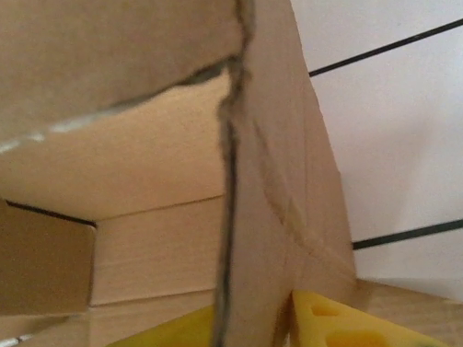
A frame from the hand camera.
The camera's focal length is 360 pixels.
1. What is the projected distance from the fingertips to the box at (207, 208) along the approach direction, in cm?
10.2 cm.
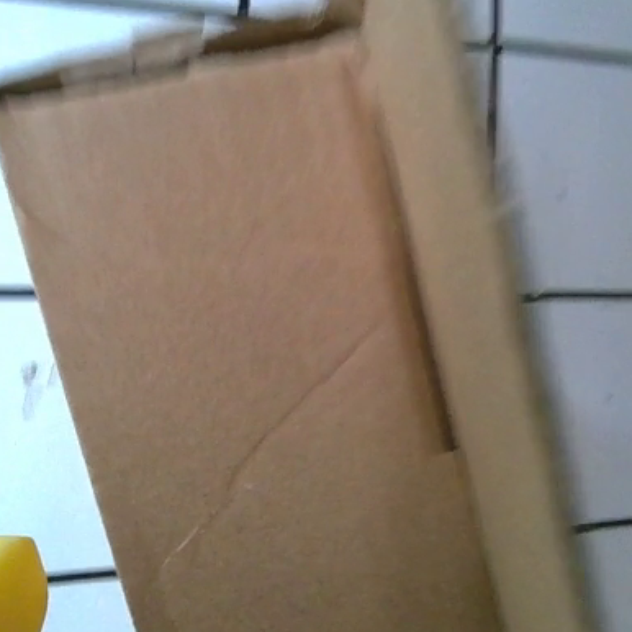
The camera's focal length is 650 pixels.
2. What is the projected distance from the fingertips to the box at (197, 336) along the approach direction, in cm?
0.6 cm.
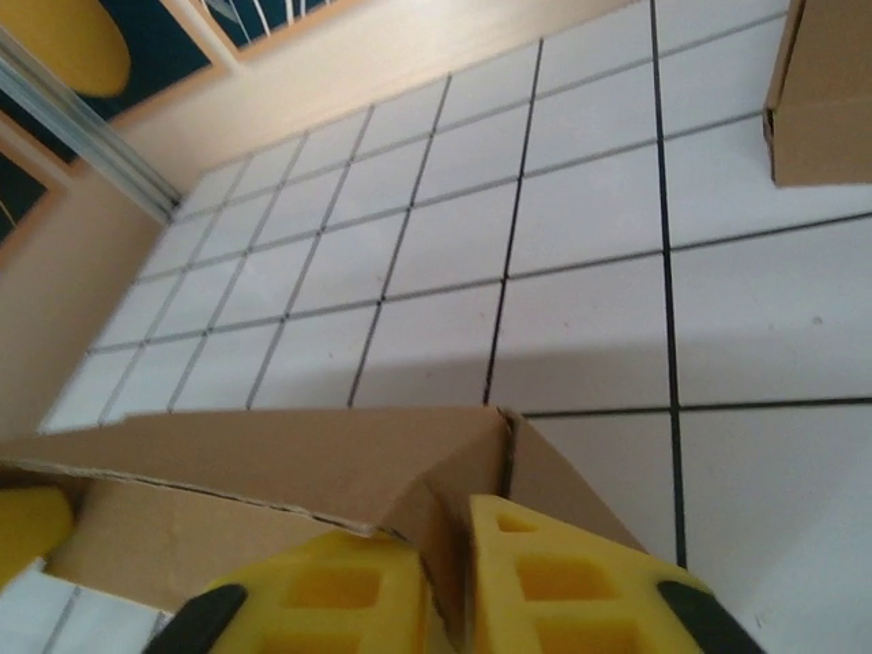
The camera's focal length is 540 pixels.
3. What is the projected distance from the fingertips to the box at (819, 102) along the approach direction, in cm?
20.3 cm.
